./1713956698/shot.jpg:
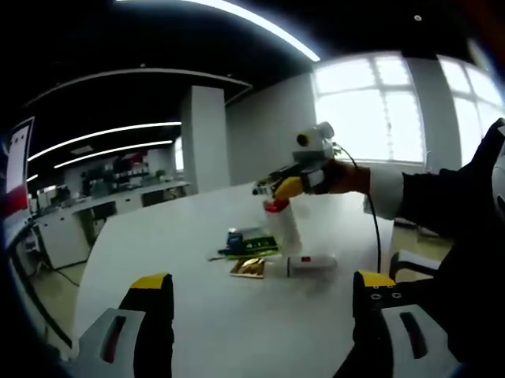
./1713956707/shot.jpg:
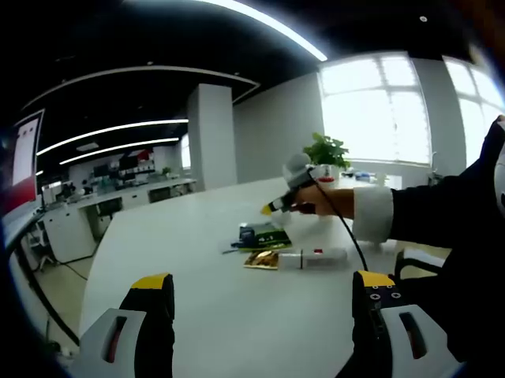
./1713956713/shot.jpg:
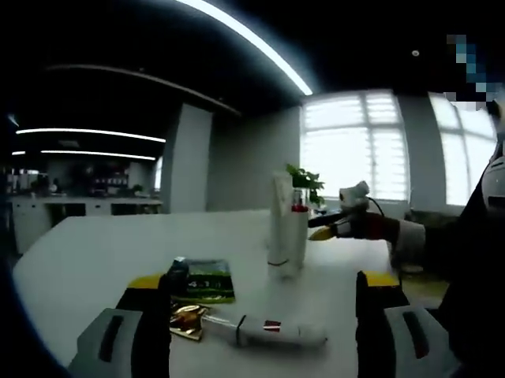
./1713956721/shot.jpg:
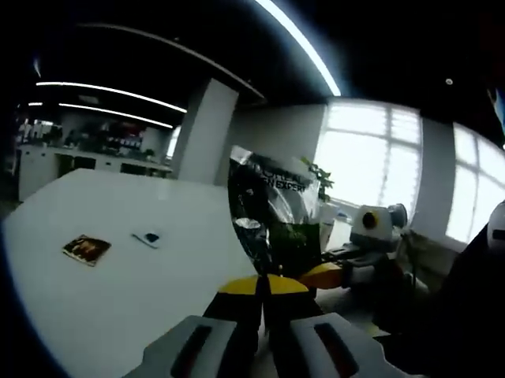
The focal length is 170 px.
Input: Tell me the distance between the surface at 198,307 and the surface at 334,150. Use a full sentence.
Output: As the crow flies, the surface at 198,307 to the surface at 334,150 is 278.2 centimetres.
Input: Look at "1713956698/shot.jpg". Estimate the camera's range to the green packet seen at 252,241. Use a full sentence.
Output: The range from the camera to the green packet seen at 252,241 is 39.7 centimetres.
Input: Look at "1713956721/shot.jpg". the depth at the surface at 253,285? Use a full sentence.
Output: The surface at 253,285 sits 9.5 centimetres from the camera.
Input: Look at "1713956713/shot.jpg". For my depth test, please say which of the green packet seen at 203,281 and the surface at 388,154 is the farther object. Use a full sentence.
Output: Looking at the green packet seen at 203,281 and the surface at 388,154, the one further back is the surface at 388,154.
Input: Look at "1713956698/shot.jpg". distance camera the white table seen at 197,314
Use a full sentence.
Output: The distance between the camera and the white table seen at 197,314 comes out to 18.5 centimetres.
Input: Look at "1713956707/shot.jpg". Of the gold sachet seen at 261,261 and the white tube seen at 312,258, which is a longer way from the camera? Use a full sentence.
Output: Of the two, the gold sachet seen at 261,261 and the white tube seen at 312,258, the farther is the gold sachet.
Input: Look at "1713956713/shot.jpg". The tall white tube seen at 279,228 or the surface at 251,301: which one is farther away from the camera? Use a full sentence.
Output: Between the tall white tube seen at 279,228 and the surface at 251,301, the object deeper in the scene is the tall white tube seen at 279,228.
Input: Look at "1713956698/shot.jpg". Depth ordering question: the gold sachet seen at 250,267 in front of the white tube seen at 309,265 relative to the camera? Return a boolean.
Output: False
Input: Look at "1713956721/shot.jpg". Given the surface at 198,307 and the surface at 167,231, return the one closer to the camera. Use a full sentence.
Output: Comparing the surface at 198,307 with the surface at 167,231, the nearer to the camera is the surface at 198,307.
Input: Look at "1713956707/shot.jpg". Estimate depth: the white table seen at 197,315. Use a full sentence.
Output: Along the camera's viewing axis, the white table seen at 197,315 is 17.8 centimetres out.
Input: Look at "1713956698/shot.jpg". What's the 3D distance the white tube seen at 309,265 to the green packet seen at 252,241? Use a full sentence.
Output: The white tube seen at 309,265 and the green packet seen at 252,241 are 17.9 centimetres apart.
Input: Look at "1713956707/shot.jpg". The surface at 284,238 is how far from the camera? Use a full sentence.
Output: The distance between the lens and the surface at 284,238 is 38.8 centimetres.
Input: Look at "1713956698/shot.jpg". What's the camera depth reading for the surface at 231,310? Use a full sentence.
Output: The distance between the lens and the surface at 231,310 is 19.7 centimetres.
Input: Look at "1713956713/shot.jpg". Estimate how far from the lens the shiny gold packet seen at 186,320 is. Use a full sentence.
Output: The camera depth at the shiny gold packet seen at 186,320 is 14.2 centimetres.
